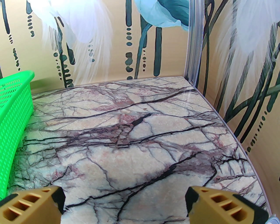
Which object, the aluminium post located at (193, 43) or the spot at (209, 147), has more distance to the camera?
The aluminium post located at (193, 43).

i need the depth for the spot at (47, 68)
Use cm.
~38.9 centimetres.

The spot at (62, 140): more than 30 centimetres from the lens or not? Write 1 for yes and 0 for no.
0

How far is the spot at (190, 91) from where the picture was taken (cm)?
~36.3 centimetres.

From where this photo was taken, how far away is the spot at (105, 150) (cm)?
~23.1 centimetres.

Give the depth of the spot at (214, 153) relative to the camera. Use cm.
~20.8 centimetres.

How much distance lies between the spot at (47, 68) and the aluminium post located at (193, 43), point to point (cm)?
~46.1 centimetres.

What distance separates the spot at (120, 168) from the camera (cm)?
~20.5 centimetres.

